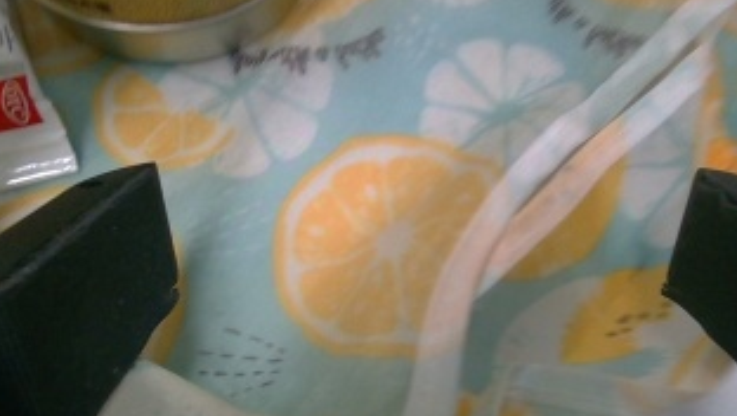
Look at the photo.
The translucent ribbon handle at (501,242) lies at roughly 4.3 in from the camera.
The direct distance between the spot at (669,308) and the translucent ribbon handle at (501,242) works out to 1.5 in.
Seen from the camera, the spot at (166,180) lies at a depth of 4.2 in.
